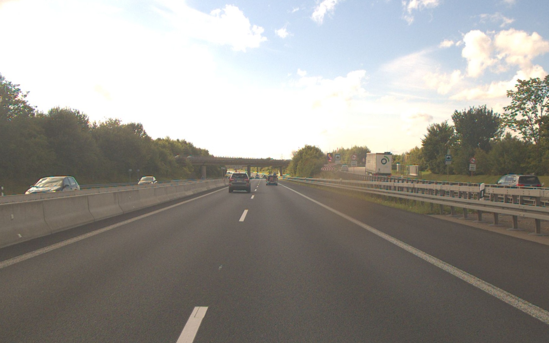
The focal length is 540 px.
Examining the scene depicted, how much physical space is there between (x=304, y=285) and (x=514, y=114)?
53961 millimetres

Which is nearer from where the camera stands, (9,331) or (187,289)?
(9,331)

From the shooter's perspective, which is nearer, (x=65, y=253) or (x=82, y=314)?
(x=82, y=314)

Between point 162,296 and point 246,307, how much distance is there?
4.15ft

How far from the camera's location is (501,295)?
6.95 m

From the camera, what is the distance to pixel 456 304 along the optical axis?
6487mm

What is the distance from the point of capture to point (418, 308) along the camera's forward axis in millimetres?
6255

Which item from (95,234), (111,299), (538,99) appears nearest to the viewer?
(111,299)

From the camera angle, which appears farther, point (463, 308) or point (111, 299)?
point (111, 299)

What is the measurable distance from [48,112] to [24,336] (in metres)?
70.3

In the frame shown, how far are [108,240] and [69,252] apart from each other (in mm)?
1791

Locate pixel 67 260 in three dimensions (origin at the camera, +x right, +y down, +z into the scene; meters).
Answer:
(-3.67, 1.50, 9.74)

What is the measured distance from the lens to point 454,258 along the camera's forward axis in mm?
10194

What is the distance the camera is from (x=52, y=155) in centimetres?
6579

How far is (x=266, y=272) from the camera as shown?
28.1 feet

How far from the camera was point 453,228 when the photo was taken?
52.9 ft

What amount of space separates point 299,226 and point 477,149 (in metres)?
55.1

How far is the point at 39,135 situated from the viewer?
2521 inches

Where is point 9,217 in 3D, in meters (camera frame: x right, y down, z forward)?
(-5.65, 0.94, 11.72)

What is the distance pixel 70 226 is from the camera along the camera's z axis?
14.8 meters

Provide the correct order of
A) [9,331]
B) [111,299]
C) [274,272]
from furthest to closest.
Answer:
[274,272]
[111,299]
[9,331]

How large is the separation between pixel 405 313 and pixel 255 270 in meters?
3.19

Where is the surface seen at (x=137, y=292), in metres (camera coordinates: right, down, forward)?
(-1.79, 1.51, 7.15)
